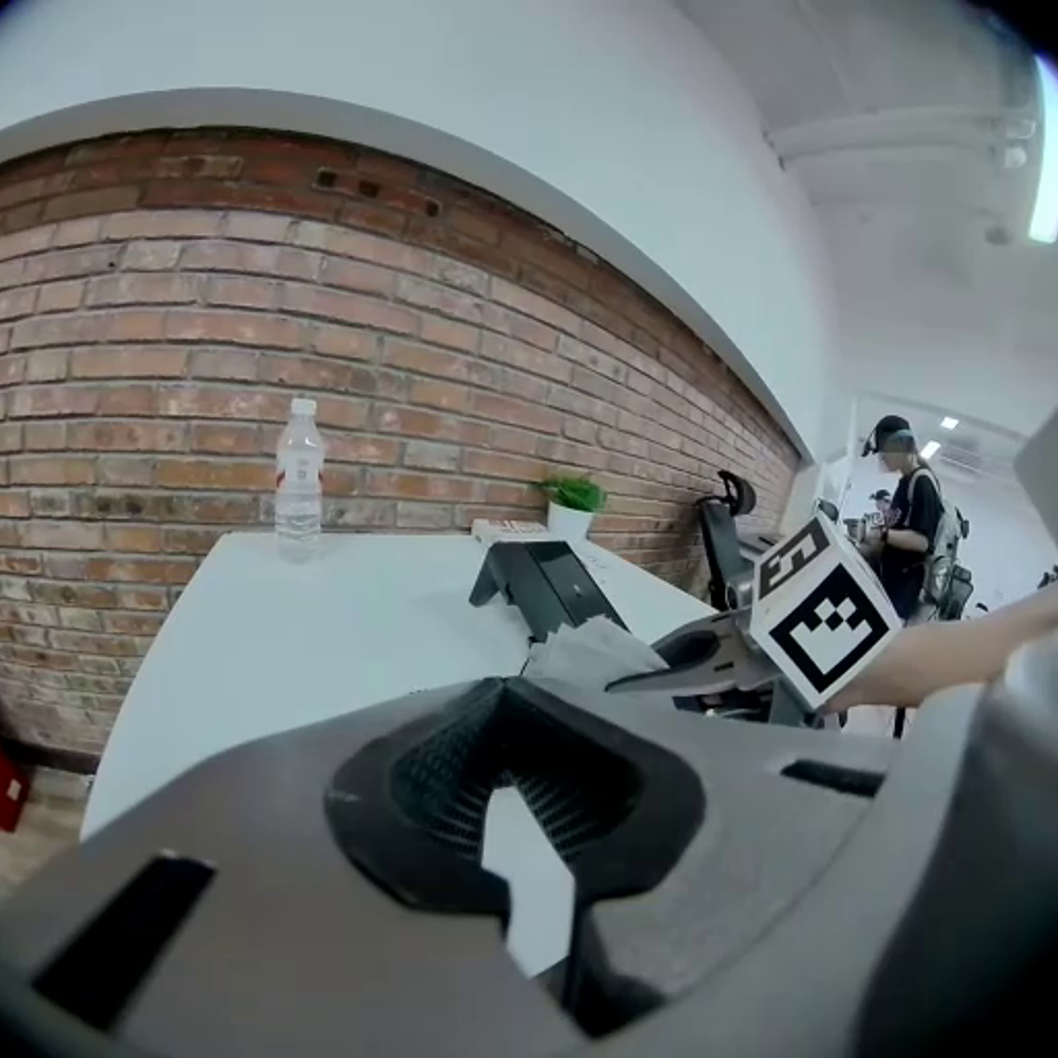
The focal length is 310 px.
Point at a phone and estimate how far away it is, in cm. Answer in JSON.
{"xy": [546, 583], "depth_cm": 33.5}
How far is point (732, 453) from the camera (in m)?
1.225
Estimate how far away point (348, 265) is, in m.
0.398
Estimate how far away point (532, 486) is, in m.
0.725
